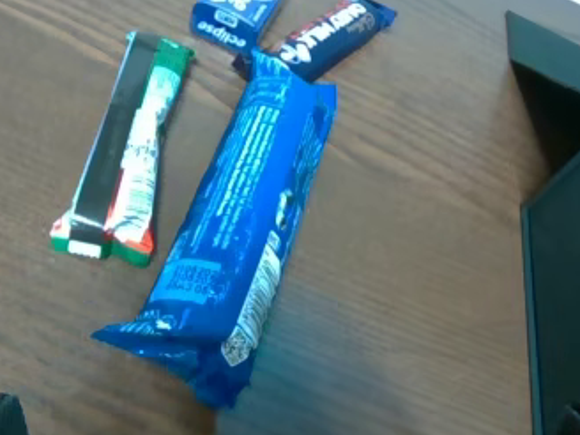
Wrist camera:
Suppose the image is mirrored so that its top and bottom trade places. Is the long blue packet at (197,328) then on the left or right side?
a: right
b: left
b: left
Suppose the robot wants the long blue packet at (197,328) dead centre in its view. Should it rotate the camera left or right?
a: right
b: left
b: left
